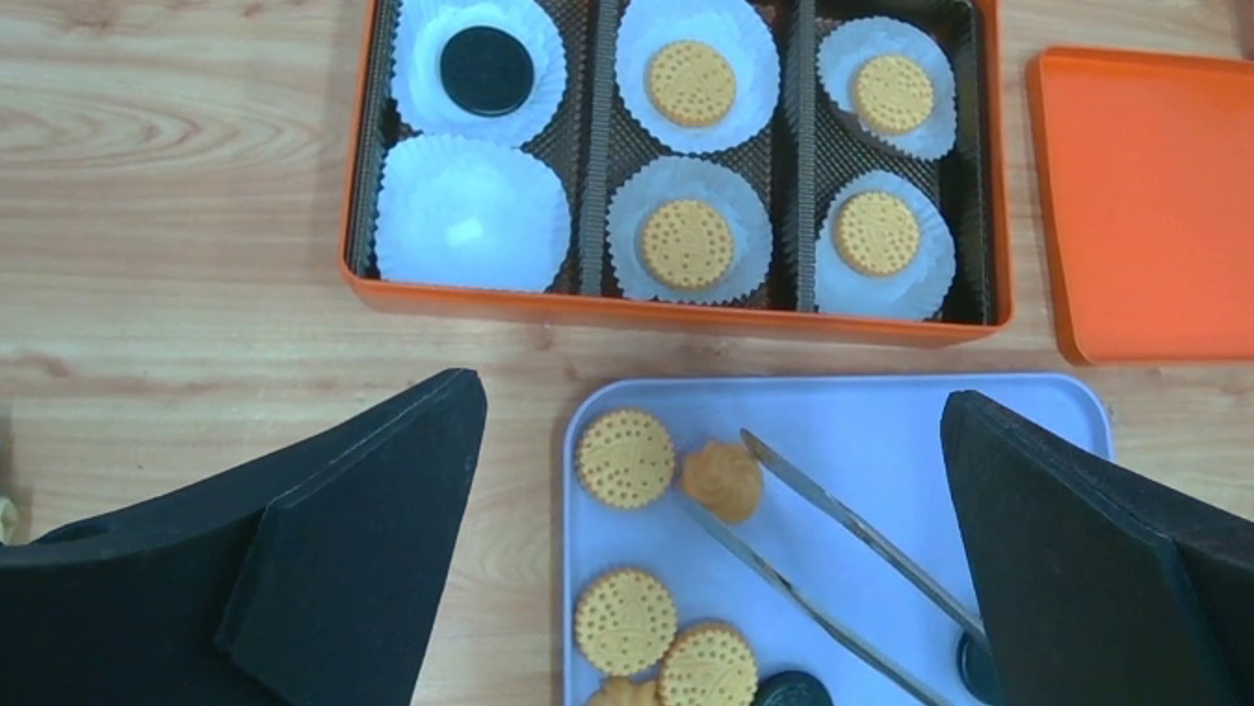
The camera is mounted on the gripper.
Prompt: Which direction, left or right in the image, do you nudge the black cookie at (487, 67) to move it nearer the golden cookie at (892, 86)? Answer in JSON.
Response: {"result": "right"}

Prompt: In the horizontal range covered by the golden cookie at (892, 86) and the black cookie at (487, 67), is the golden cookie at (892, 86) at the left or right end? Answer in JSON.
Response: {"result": "right"}

